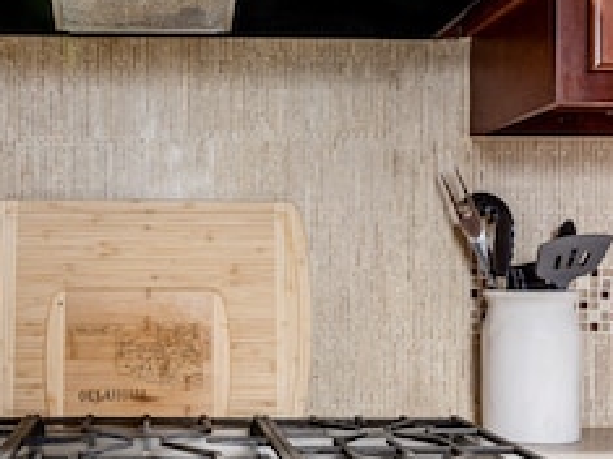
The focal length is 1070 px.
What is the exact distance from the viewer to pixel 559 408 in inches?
61.4

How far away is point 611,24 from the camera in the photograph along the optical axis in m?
1.34

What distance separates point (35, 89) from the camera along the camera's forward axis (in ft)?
5.17

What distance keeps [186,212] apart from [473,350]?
0.48 meters

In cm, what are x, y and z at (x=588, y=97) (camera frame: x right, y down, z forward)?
(33, -16, 135)

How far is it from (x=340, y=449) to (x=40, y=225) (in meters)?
0.55

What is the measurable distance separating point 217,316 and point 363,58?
1.48 feet

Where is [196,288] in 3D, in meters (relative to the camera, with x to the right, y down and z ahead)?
(-0.16, 0.08, 1.54)

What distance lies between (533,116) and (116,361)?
2.15 feet

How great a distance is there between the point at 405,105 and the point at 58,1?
1.78 ft

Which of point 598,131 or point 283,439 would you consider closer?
point 283,439

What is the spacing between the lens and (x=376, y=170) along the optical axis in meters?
1.65

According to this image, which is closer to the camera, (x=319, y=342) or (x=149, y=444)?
(x=149, y=444)

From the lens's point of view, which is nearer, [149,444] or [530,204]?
[149,444]

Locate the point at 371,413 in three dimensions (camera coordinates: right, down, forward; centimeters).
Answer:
(10, 28, 164)

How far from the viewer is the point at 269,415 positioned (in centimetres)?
155

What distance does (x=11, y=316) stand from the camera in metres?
1.50

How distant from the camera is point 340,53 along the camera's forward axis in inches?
64.9

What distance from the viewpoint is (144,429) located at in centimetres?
139

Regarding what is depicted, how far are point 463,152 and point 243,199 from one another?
1.11ft

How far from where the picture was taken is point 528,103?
1.43m
